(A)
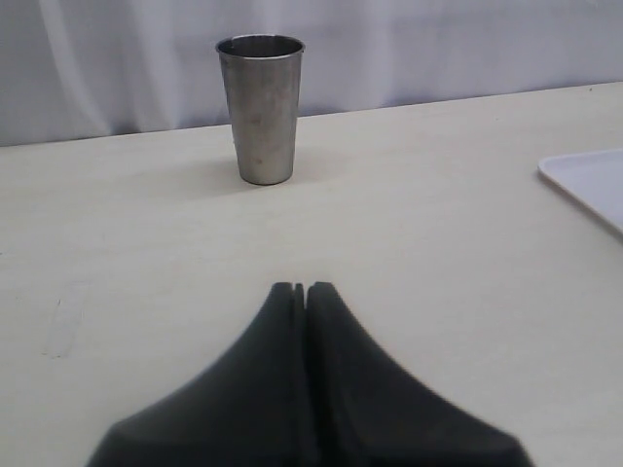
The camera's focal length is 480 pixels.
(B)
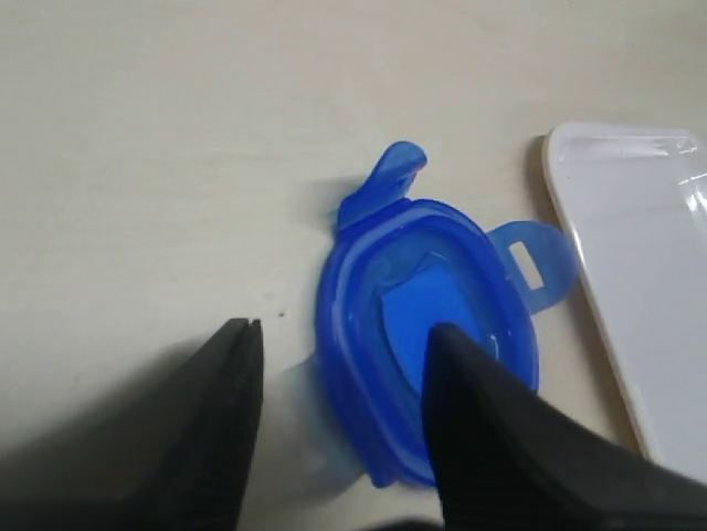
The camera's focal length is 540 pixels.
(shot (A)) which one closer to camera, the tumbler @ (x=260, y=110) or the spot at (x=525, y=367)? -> spot at (x=525, y=367)
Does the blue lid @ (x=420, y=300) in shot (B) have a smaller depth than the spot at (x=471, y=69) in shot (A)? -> yes
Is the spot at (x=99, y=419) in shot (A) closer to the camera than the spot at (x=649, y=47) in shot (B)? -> yes
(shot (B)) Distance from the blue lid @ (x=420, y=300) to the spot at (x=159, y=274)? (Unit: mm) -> 79
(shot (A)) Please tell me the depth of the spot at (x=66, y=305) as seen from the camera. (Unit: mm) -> 374
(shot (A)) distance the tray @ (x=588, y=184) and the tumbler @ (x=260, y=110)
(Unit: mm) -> 360
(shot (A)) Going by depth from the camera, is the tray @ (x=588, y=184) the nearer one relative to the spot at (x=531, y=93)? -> yes
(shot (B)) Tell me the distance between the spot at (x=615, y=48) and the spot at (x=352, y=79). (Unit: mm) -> 225
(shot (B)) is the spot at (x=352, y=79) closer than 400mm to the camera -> yes
